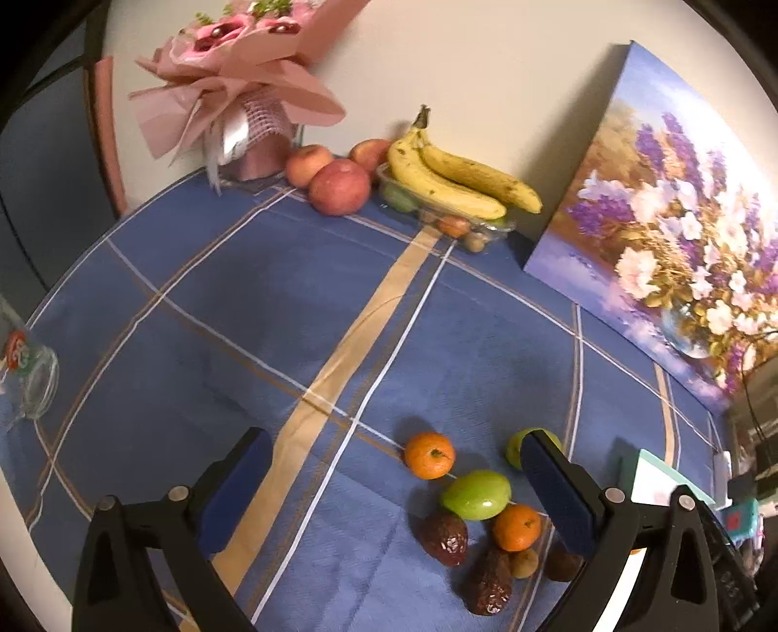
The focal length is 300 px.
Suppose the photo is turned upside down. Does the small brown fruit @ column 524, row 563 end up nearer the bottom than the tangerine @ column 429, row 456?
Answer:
no
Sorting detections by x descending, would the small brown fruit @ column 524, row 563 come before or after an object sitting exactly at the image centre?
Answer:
before
